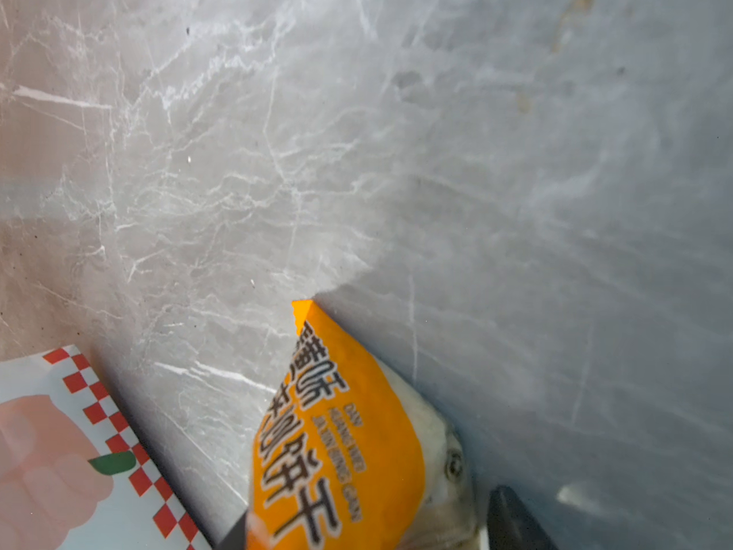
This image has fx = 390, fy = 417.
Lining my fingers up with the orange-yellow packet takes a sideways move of 7 millimetres to the left.
